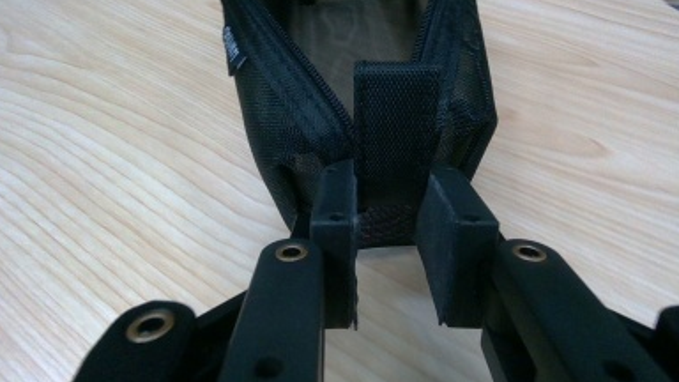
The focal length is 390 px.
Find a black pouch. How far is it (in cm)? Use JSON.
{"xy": [361, 101], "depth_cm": 8.2}
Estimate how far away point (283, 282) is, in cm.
6.3
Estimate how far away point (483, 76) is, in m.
0.102
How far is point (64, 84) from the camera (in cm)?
22.0
